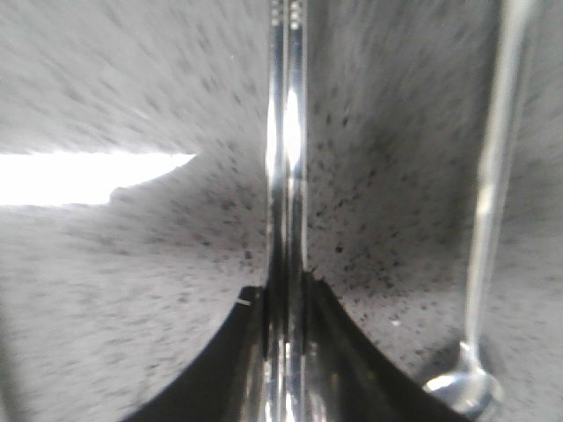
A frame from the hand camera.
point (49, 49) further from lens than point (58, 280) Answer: No.
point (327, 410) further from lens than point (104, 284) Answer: No.
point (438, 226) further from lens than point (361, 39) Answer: Yes.
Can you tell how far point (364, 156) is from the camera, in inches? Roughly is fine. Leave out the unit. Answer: 5
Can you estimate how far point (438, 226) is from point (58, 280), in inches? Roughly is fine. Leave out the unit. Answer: 5
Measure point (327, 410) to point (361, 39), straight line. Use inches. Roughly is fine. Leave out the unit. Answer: 4
